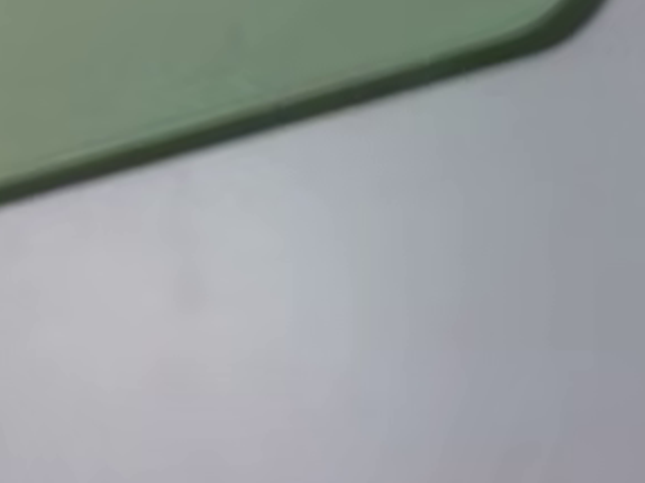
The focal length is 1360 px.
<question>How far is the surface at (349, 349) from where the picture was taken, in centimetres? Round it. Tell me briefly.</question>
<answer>The z-distance from the camera to the surface at (349, 349) is 35 centimeters.</answer>
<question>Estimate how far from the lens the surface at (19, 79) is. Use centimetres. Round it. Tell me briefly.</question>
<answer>In camera coordinates, the surface at (19, 79) has a depth of 38 centimeters.</answer>
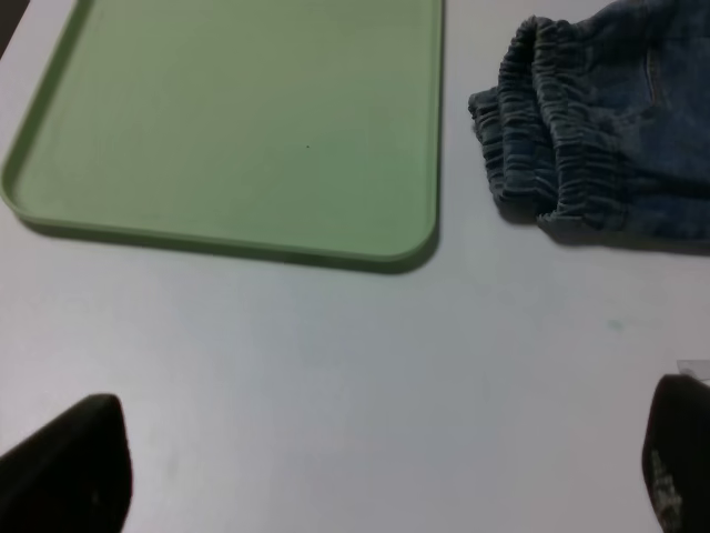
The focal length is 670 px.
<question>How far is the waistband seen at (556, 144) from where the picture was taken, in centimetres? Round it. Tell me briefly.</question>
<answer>The z-distance from the camera to the waistband seen at (556, 144) is 37 centimeters.</answer>
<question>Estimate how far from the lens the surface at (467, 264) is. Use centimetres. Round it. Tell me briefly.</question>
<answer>In camera coordinates, the surface at (467, 264) has a depth of 39 centimeters.</answer>
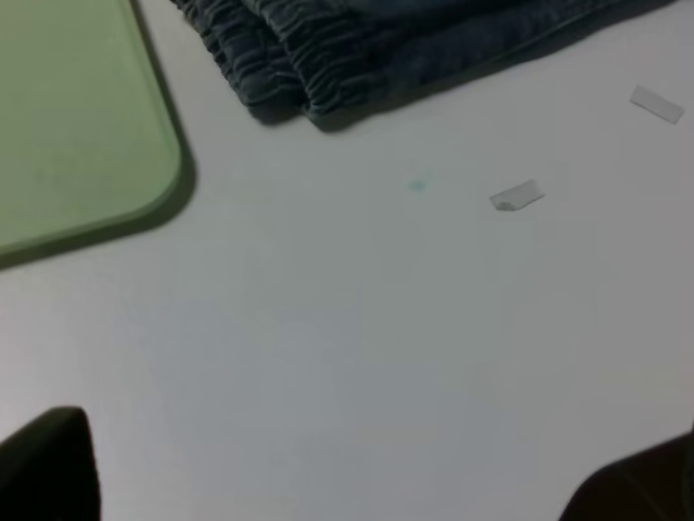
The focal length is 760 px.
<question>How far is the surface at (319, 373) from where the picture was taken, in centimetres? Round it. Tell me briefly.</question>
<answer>The z-distance from the camera to the surface at (319, 373) is 34 centimeters.</answer>
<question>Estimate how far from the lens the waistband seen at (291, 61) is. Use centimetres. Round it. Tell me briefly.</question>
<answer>In camera coordinates, the waistband seen at (291, 61) has a depth of 36 centimeters.</answer>
